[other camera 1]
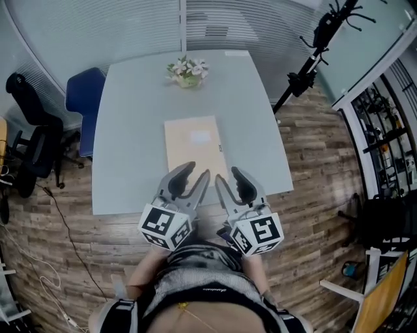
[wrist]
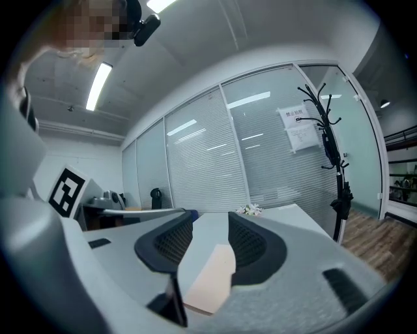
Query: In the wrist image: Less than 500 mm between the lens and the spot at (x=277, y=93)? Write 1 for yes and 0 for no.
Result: 0
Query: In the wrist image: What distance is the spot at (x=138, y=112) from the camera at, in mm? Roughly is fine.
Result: 2171 mm
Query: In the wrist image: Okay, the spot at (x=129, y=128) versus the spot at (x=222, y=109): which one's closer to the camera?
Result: the spot at (x=222, y=109)
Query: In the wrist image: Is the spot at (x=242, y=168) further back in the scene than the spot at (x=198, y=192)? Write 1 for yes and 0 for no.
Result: 0
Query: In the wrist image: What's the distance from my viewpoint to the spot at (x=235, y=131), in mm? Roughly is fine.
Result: 1032 mm
